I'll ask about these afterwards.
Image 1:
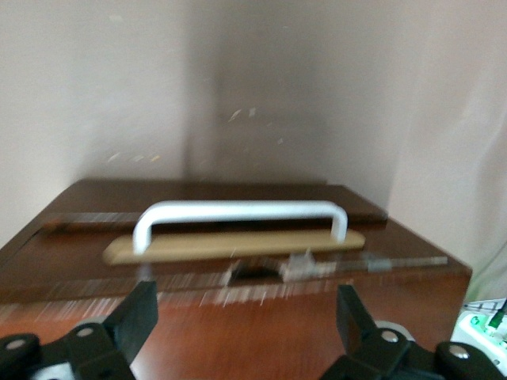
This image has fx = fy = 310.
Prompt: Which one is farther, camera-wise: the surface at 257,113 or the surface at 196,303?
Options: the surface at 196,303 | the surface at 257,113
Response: the surface at 257,113

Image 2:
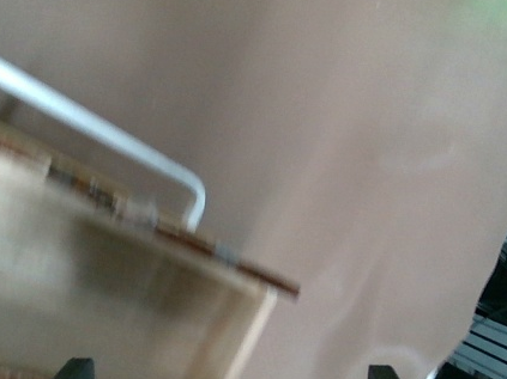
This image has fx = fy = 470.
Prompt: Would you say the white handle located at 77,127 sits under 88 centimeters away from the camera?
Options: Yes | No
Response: Yes

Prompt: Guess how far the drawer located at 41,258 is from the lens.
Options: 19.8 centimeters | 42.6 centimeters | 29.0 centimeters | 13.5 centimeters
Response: 29.0 centimeters

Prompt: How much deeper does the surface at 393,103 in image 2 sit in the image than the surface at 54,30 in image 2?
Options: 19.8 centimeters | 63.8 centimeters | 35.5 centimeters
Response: 19.8 centimeters

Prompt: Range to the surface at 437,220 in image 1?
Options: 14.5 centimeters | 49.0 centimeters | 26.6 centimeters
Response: 49.0 centimeters

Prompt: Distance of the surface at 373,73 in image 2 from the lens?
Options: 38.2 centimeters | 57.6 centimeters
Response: 57.6 centimeters

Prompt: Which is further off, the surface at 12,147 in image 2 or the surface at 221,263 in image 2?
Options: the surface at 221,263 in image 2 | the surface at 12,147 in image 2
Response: the surface at 221,263 in image 2

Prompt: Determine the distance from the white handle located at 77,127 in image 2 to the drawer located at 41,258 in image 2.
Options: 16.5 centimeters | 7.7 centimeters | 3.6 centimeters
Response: 16.5 centimeters

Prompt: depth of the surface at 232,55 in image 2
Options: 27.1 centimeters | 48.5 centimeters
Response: 48.5 centimeters

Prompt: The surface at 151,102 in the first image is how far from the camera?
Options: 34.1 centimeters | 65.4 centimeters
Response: 34.1 centimeters

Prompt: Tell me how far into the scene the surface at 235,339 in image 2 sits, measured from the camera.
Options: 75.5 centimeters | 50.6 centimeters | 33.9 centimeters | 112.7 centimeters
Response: 33.9 centimeters

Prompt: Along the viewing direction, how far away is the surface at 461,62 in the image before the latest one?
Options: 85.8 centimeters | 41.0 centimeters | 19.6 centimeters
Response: 41.0 centimeters

